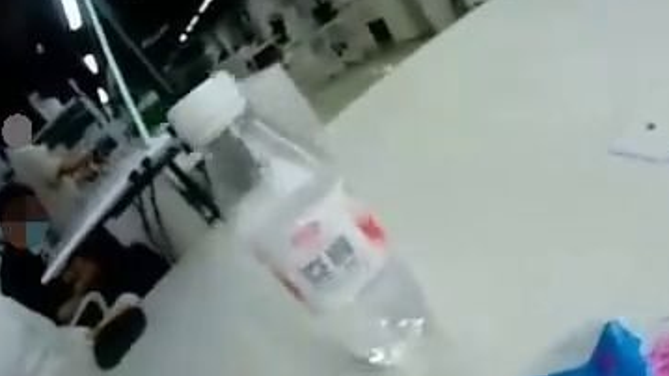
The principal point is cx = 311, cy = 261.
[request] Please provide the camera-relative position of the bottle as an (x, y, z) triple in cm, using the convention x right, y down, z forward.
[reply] -2.0, -1.9, 15.6
